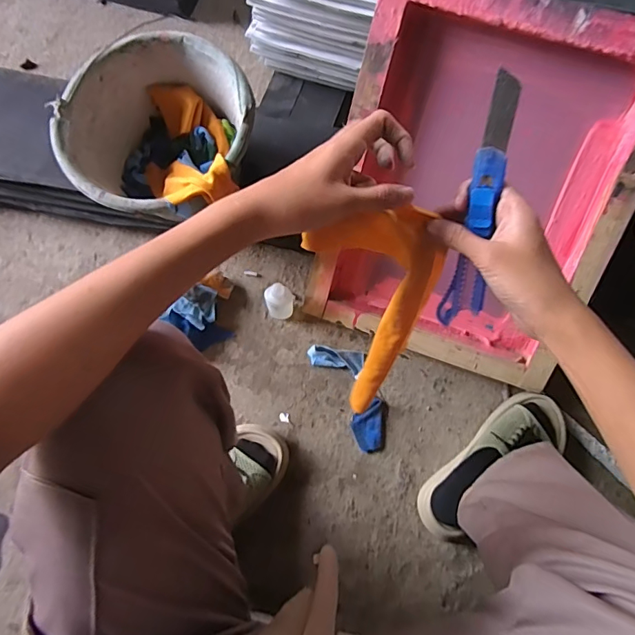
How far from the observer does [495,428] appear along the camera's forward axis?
635 mm

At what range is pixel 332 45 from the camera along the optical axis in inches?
27.87

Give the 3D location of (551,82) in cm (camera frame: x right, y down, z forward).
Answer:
(29.5, -29.7, 54.4)

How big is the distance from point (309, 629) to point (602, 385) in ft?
0.95

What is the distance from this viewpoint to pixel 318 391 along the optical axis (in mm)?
706

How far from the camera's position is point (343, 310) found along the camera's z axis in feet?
2.29

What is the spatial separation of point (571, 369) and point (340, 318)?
0.43 m

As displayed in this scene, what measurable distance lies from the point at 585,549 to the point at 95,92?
732 millimetres

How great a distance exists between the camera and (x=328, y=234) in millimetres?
339

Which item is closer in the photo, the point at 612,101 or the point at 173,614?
the point at 173,614

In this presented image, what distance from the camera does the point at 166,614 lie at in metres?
0.37

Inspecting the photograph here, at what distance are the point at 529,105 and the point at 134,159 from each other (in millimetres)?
558

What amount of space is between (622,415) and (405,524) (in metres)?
0.47

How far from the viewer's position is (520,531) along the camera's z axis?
0.41 metres

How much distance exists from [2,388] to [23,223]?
2.189 ft

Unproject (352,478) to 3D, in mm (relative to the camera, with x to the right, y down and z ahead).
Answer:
(52, 225, 679)

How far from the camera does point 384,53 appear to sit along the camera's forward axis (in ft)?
1.77

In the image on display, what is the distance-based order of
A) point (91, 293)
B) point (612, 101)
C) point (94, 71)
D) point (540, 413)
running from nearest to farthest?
point (91, 293)
point (612, 101)
point (94, 71)
point (540, 413)

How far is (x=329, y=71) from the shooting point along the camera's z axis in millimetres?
762

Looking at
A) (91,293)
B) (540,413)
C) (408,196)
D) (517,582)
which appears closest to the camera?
(91,293)

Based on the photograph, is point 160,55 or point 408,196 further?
point 160,55

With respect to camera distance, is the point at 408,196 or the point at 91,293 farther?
the point at 408,196

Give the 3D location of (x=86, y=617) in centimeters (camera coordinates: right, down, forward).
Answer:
(-15.1, 19.5, 32.5)
